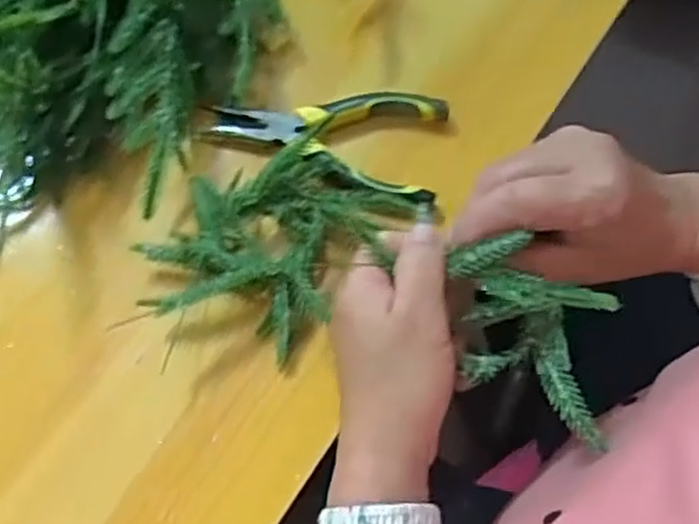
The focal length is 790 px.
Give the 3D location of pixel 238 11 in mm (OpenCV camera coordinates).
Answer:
(-68, -153, 482)

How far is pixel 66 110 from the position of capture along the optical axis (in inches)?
18.76

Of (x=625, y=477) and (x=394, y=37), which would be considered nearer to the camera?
(x=625, y=477)

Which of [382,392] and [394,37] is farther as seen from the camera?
[394,37]

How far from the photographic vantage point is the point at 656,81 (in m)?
1.170

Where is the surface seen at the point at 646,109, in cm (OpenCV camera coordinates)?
(45.1, -23.2, 120.2)

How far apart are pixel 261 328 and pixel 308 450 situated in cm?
7.4

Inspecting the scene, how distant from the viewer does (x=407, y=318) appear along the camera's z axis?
0.336m

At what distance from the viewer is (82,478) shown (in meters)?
0.423

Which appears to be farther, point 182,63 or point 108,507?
point 182,63

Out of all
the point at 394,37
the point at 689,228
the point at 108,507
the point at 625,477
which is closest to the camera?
the point at 625,477

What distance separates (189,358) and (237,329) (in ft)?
0.106

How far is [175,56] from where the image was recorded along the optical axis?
474mm

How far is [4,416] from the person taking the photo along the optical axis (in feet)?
1.426

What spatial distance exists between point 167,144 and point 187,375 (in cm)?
13.2

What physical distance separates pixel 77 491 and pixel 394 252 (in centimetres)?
21.5

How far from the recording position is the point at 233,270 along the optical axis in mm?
437

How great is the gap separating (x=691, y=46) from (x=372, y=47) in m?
0.743

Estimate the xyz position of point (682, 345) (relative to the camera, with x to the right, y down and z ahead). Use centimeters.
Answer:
(20.0, 5.0, 47.6)

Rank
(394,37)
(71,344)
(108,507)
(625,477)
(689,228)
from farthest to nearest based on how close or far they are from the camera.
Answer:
1. (394,37)
2. (71,344)
3. (108,507)
4. (689,228)
5. (625,477)

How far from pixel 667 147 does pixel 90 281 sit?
3.409ft

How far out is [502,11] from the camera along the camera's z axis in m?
0.582

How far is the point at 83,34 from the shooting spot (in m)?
0.470
